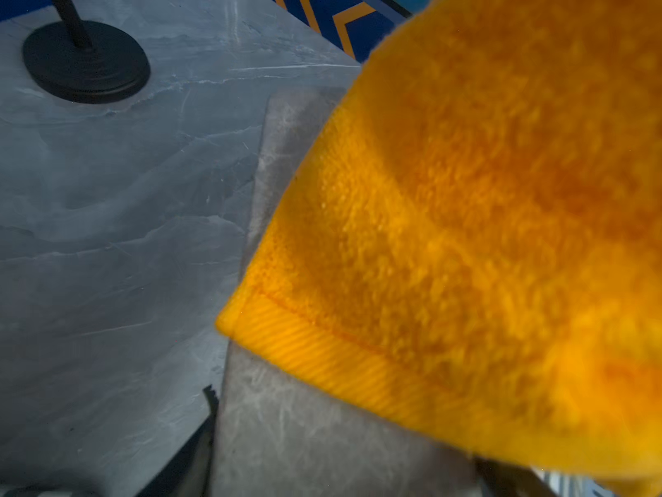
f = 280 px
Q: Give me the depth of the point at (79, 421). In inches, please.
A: 8.9in
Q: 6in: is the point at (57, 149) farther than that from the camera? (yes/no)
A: yes
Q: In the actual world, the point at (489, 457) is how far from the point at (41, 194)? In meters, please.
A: 0.389m
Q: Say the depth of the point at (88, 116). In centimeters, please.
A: 32.3cm
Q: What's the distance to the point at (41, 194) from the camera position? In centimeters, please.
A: 28.0cm
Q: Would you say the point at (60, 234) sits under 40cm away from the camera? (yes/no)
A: yes
